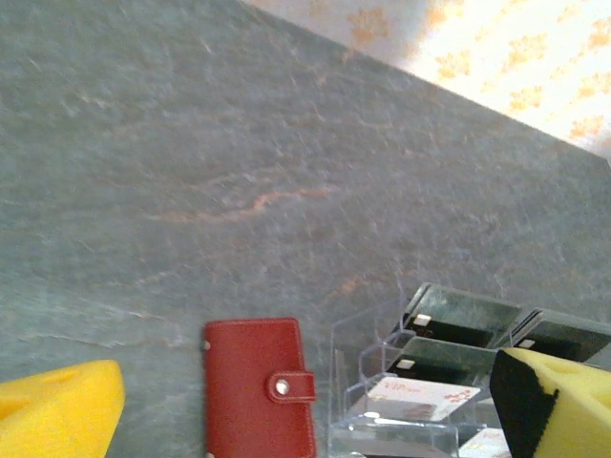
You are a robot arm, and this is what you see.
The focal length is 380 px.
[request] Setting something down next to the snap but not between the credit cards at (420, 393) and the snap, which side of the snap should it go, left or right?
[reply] Left
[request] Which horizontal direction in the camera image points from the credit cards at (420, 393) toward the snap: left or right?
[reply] Left
